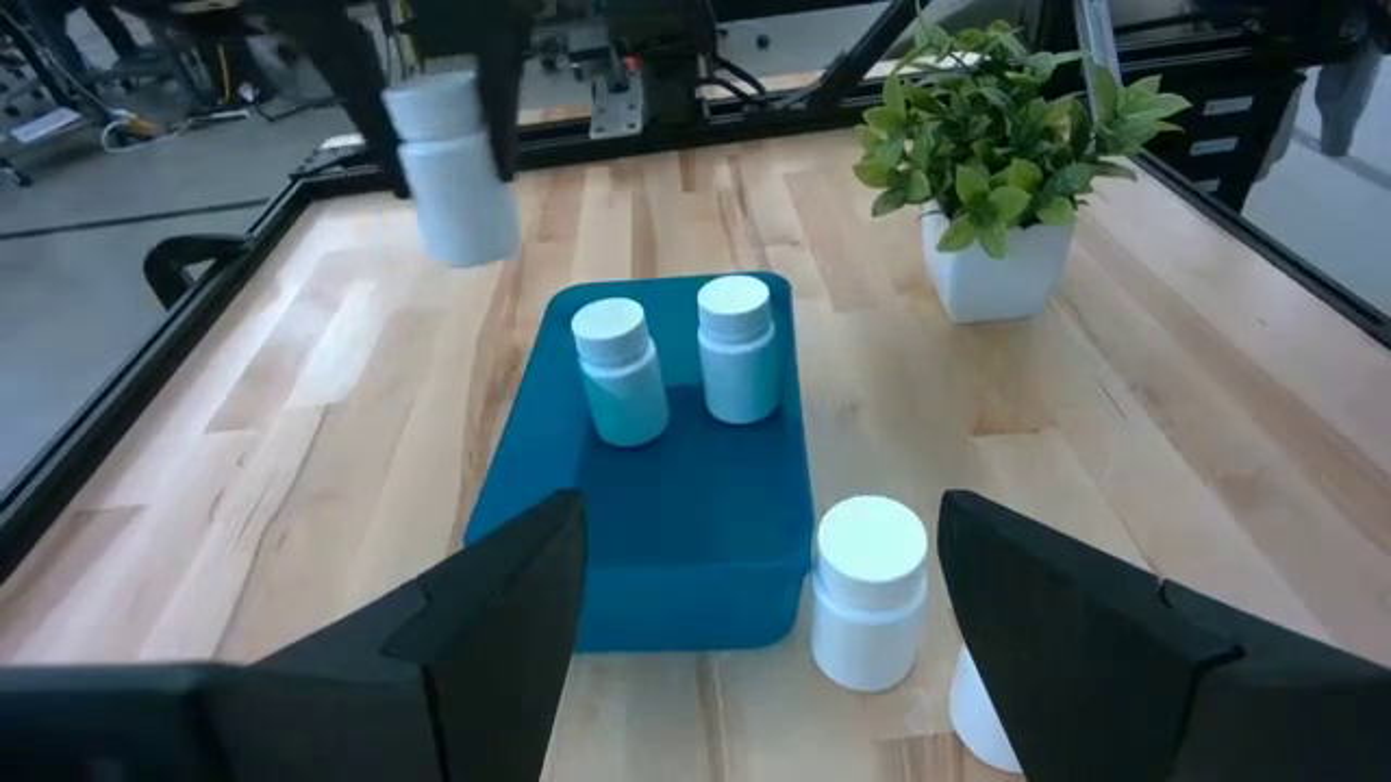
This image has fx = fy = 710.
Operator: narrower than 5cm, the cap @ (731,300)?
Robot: Yes
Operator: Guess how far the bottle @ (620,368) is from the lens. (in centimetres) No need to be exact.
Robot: 34cm
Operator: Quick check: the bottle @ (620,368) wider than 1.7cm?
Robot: Yes
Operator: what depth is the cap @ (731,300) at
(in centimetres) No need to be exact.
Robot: 34cm
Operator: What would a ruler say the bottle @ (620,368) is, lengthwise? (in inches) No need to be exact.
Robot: 3in
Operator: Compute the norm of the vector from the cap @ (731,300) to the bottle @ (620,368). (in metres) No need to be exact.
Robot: 0.06m
